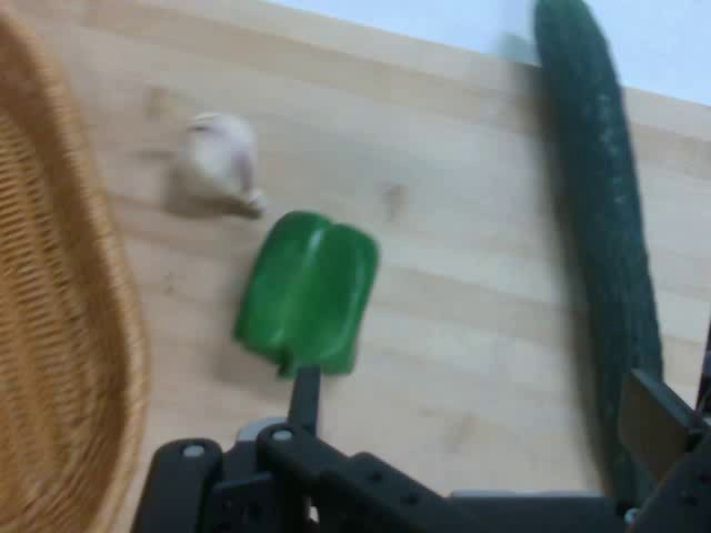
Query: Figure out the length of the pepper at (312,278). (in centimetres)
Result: 8.4
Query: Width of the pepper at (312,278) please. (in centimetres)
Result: 5.7
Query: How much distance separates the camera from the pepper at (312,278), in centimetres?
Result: 32.7
